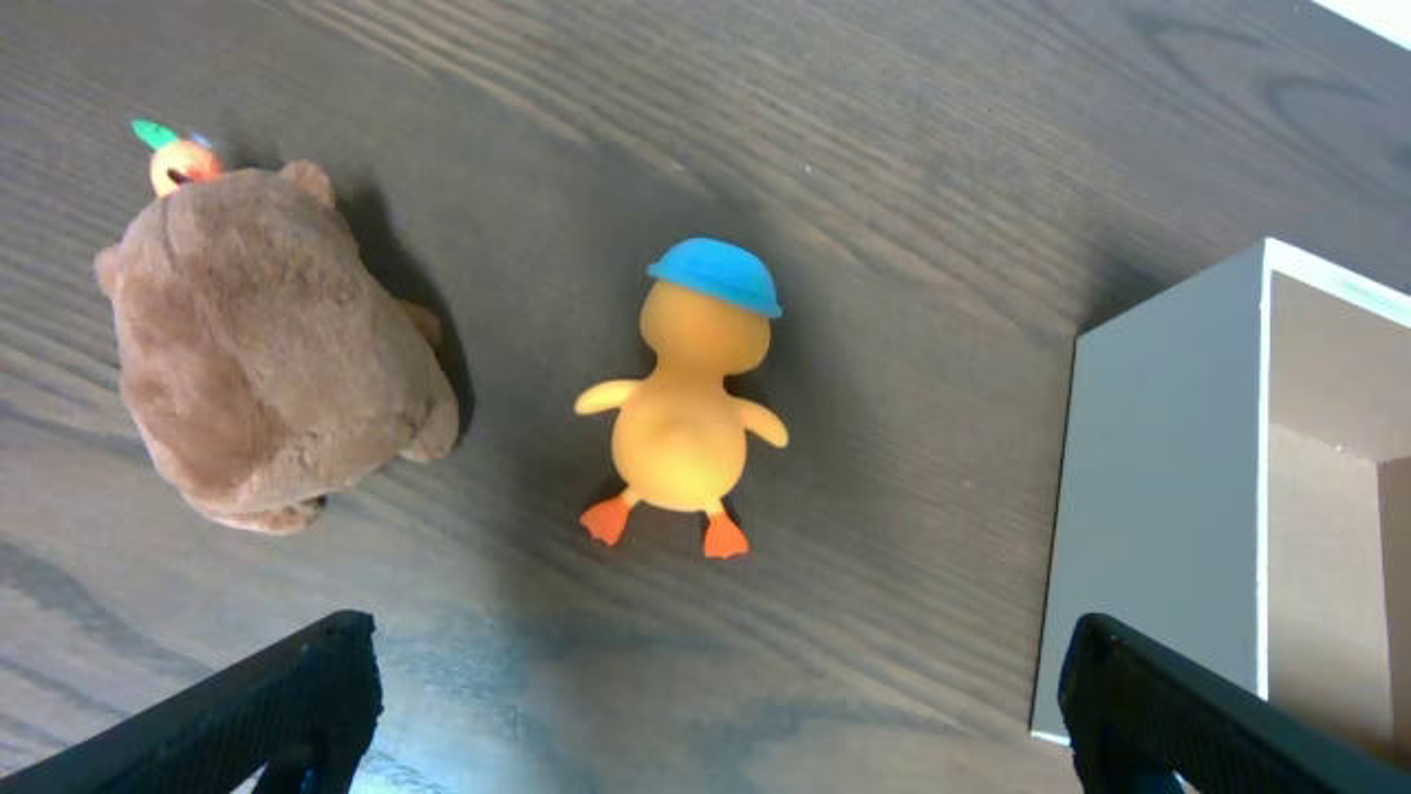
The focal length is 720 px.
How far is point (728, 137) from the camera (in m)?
0.34
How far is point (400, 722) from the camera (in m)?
0.24
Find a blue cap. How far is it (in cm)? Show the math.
Location: (708, 265)
Endpoints: (669, 251), (774, 290)
Size in the image = sqrt((774 - 669)**2 + (290 - 251)**2) = 112 px
Real size ~ 4.2 cm
Depth = focal length * real size / size in the image = 720 * 4.2 / 112 = 27.0 cm
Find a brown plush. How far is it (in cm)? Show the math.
Location: (287, 389)
Endpoints: (188, 186), (345, 487)
Size in the image = sqrt((345 - 188)**2 + (487 - 186)**2) = 339 px
Real size ~ 9.5 cm
Depth = focal length * real size / size in the image = 720 * 9.5 / 339 = 20.2 cm
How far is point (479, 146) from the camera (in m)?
0.31
